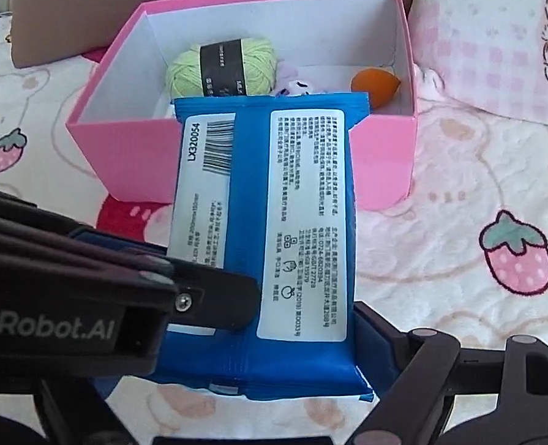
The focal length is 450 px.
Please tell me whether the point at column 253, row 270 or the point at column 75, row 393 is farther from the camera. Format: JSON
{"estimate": "point at column 253, row 270"}
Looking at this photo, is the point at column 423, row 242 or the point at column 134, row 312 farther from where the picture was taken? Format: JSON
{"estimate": "point at column 423, row 242"}
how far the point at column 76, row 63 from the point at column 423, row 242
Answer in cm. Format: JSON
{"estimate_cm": 53.8}
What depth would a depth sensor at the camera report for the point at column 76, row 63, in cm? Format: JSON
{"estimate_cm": 59.9}
